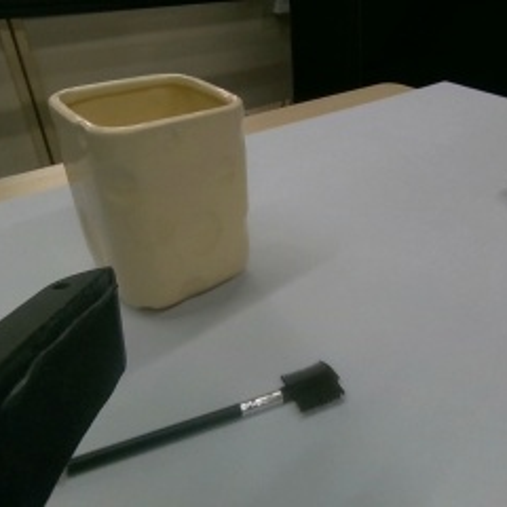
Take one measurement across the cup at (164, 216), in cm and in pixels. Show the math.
Real size ≈ 13.2 cm
Edge pixels: (141, 76), (178, 301)
Size in pixels = √((178 − 141)² + (301 − 76)²) = 228 px
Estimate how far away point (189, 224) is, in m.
0.24
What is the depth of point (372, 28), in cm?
139.6
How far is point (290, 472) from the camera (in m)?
0.19
